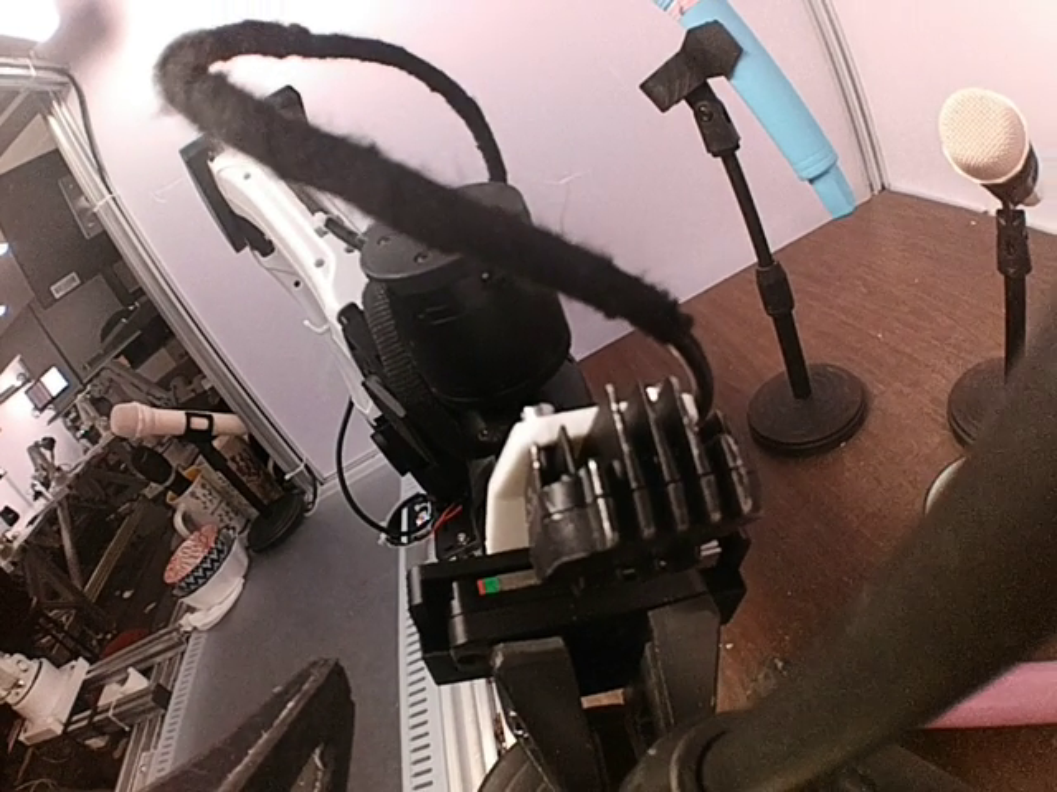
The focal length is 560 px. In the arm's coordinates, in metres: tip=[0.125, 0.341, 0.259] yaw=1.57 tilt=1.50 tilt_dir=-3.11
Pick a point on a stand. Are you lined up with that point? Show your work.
Stand: pixel (978, 391)
Going straight down, the gripper lands: below the image
Offset right in the image ≈ 0.274 m
Offset up in the image ≈ 0.247 m
Image right, in the arm's axes = (cos(yaw), sin(yaw)) = (cos(1.57), sin(1.57)) = (0.001, 1.000)
Image up, in the arm's axes = (-sin(yaw), cos(yaw)) = (-1.000, 0.001)
Move = offset right · image right + offset up · image up = 0.274 · (0.001, 1.000) + 0.247 · (-1.000, 0.001) = (-0.247, 0.274) m
Goal = tip + move = (0.125, 0.341) + (-0.247, 0.274) = (-0.122, 0.615) m
Length of the move = √((-0.247)² + 0.274²) = 0.369 m
Lined up (within 0.02 m)? 0.369 ≥ 0.02, so no
